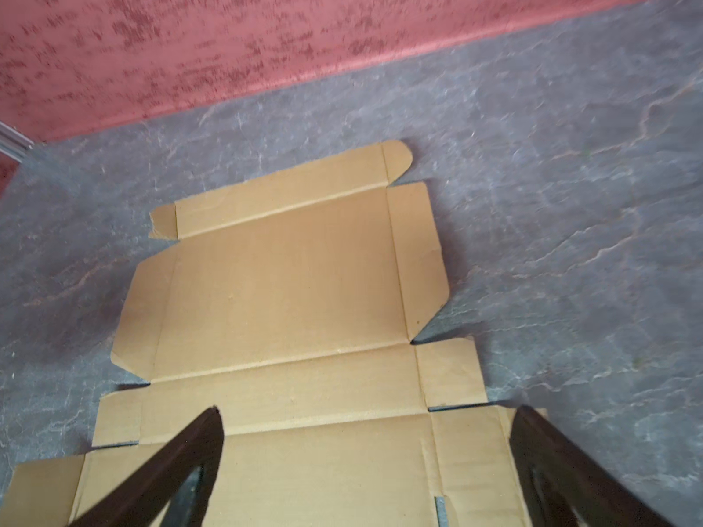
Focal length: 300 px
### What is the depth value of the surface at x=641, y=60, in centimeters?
28.8 centimeters

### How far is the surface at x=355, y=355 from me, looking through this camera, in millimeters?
264 millimeters

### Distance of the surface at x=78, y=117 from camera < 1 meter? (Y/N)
Y

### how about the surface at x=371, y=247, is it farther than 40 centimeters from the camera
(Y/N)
N

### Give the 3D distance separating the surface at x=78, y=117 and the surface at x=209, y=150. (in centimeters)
35.1 centimeters

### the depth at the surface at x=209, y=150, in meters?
0.439 meters

